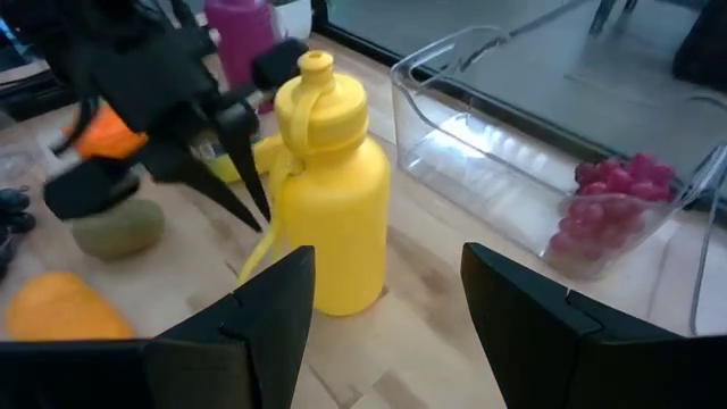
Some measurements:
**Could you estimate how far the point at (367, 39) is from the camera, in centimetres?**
Its depth is about 60.9 centimetres.

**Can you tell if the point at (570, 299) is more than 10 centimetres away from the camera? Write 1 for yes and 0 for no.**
0

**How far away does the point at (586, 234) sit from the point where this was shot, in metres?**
That's 0.304 metres.

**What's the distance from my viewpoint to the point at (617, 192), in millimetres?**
Somewhere near 301 millimetres.

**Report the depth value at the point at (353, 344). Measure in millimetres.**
Its depth is about 278 millimetres.

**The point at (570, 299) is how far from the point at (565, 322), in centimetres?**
It comes to 1.0 centimetres.

